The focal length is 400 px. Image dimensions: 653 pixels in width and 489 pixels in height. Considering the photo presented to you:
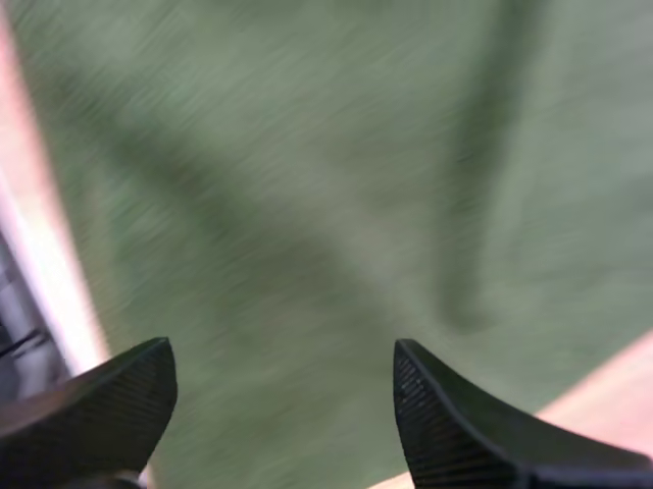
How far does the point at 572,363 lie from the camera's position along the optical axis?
0.586ft

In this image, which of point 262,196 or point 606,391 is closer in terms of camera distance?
point 262,196

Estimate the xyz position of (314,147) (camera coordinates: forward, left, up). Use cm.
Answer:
(15.0, 0.6, 3.8)

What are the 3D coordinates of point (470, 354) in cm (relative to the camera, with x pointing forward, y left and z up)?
(17.3, -6.1, -4.7)

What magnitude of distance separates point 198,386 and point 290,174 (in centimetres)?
9.4

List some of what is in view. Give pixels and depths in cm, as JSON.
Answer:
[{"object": "towel", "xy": [306, 205], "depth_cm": 15.3}]

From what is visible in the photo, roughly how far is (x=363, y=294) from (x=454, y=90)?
8.9 centimetres

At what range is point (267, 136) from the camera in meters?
0.15

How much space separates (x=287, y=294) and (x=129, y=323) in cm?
6.3

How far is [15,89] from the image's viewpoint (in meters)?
0.14

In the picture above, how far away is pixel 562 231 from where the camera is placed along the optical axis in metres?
0.17

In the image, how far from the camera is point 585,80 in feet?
0.53

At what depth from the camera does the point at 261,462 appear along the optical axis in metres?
0.17

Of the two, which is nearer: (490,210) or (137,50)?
(137,50)

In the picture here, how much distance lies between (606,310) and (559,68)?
0.352 ft

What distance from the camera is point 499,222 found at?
0.16 m

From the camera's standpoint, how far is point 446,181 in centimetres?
15.9
